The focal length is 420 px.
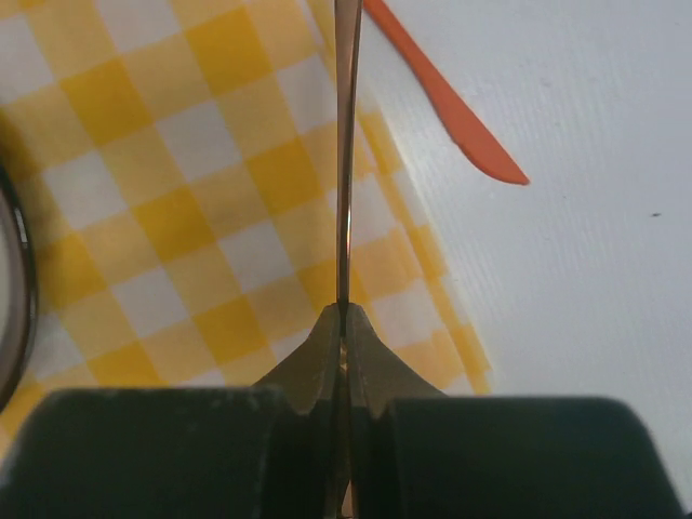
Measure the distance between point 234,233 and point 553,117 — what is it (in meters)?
0.147

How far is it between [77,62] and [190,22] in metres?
0.045

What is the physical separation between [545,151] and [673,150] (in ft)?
0.202

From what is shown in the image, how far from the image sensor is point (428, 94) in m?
0.175

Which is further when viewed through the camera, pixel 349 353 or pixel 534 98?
pixel 534 98

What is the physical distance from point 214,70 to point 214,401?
16.1 cm

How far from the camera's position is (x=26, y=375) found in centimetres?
18.3

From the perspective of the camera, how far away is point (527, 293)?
201mm

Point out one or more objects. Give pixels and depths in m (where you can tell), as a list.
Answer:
- thin metal utensil (347, 161)
- orange stick (443, 103): 0.176 m

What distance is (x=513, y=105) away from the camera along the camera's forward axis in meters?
0.180

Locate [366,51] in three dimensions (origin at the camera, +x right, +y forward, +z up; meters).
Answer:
(0.008, 0.169, 0.086)

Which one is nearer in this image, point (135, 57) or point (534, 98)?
point (135, 57)

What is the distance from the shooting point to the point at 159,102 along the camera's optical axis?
0.164 m

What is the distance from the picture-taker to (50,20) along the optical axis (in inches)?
6.05

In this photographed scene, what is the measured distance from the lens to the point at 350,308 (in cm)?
14.1

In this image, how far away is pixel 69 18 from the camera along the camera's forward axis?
0.154 meters

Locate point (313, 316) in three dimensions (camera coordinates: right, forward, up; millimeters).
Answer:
(-15, 190, -23)

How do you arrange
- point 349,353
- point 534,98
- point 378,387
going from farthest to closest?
point 534,98 > point 349,353 > point 378,387
